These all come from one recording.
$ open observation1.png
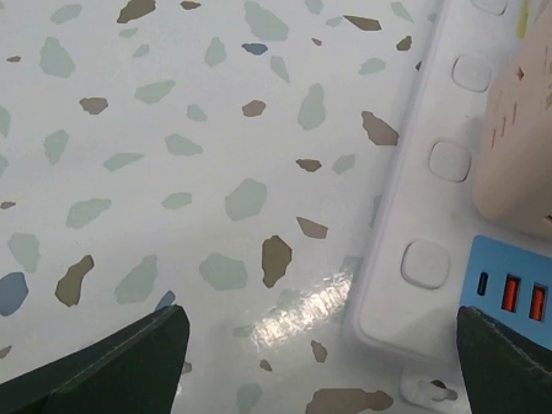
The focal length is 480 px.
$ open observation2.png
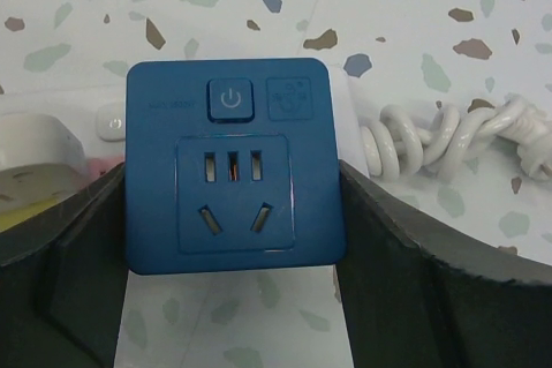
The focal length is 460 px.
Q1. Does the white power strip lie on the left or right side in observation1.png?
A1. Right.

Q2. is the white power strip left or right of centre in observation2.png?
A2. Left.

